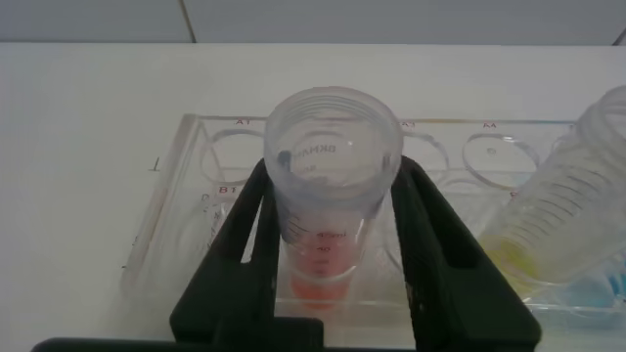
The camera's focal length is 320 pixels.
depth from camera for the surface at (495, 99)
Measure in m. Round it.
The surface at (495, 99) sits about 0.26 meters away.
Say the depth of the surface at (270, 182). Measure in m. Round it.
The surface at (270, 182) sits about 0.11 meters away.
Quick one: depth of the surface at (191, 201) in m? Round it.
Estimated at 0.20 meters.
What's the z-distance of the surface at (315, 306) from the camera in m? Round it.
0.16 meters or so.
camera to the surface at (504, 84) distance pls
Measure in m. Round it.
It's about 0.27 meters away.
what is distance between the surface at (315, 306) and the surface at (504, 84)
Measure in m. Round it.
Roughly 0.24 meters in a straight line.
camera to the surface at (237, 316) distance pls
Measure in m. Round it.
0.06 meters, roughly.
